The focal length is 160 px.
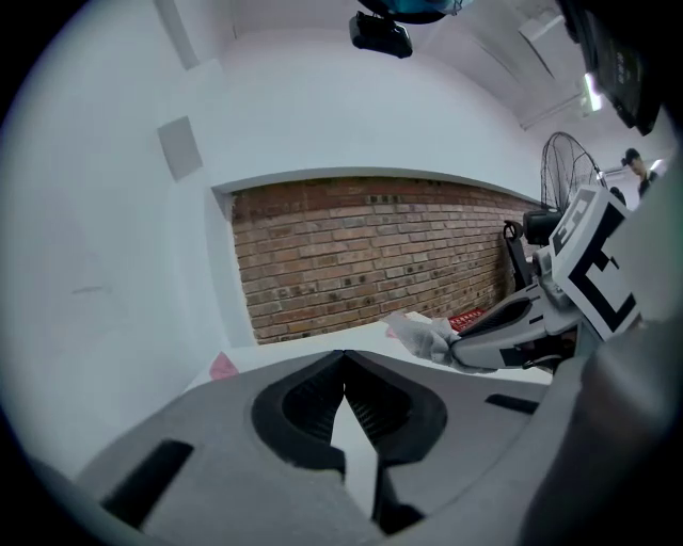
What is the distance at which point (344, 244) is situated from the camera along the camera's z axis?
79.2 cm

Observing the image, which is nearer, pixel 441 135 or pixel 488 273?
pixel 441 135

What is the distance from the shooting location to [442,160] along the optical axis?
74.4cm

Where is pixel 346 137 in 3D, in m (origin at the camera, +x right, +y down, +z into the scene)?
(0.019, -0.631, 0.621)

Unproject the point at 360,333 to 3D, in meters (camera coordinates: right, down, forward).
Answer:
(0.063, 0.217, 0.543)

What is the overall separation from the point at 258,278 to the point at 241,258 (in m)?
0.129

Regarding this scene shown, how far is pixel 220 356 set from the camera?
37.4 centimetres

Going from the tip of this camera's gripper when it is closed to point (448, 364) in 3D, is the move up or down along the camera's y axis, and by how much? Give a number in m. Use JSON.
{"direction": "down", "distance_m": 0.048}

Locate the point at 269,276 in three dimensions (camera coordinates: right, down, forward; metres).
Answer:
(-0.344, 0.024, 0.722)

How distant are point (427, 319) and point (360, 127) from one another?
924 mm

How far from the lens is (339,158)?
62.2 centimetres

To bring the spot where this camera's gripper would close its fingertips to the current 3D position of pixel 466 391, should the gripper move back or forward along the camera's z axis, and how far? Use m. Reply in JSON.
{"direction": "back", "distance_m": 0.064}

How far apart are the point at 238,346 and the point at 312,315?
360 mm

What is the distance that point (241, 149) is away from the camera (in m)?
0.528

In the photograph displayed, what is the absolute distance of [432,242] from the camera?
2.964ft

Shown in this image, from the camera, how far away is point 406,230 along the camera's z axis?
862mm

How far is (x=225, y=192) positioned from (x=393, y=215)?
0.856 m

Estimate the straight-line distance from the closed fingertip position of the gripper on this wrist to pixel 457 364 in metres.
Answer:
0.126

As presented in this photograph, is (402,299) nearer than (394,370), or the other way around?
(394,370)

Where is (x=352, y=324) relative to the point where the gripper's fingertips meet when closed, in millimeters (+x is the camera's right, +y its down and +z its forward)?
(46, 224, 703)

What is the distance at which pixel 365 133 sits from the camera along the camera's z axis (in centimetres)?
63.9

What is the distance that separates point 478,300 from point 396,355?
111.3 cm

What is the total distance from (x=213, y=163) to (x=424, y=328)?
902 millimetres

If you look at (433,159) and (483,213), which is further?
(483,213)

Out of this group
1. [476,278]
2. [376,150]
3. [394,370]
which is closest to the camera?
[394,370]

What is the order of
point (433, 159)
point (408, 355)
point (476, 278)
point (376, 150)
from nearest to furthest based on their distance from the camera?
1. point (408, 355)
2. point (376, 150)
3. point (433, 159)
4. point (476, 278)

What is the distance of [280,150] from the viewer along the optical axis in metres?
0.566
